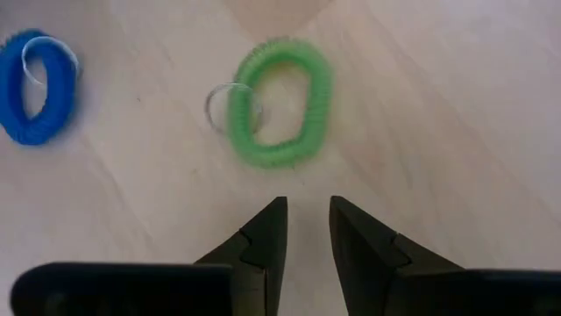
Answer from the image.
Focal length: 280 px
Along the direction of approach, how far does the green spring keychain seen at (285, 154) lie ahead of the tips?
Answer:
2.1 cm
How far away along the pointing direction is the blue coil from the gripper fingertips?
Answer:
4.1 cm
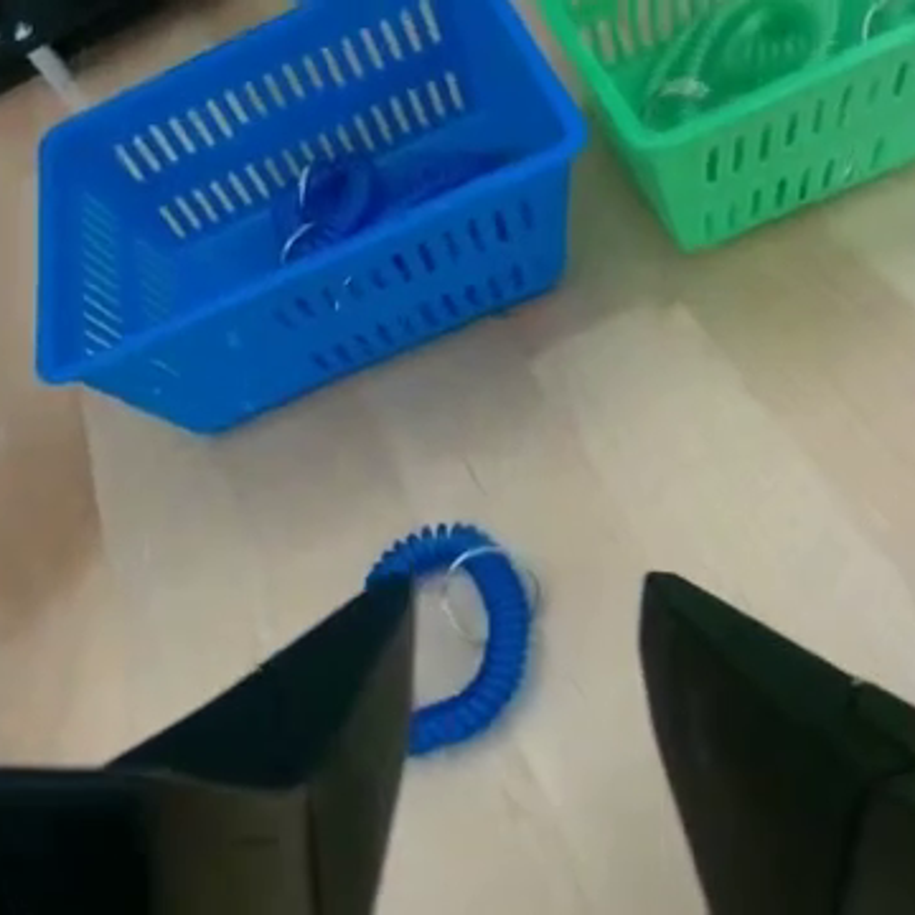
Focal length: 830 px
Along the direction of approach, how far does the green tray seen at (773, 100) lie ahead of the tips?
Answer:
10.7 cm
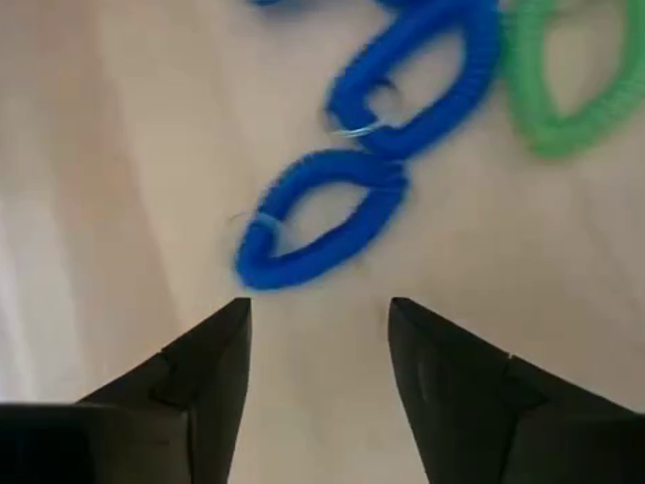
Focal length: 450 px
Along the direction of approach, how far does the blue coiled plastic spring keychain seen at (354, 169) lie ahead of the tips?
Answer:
3.9 cm
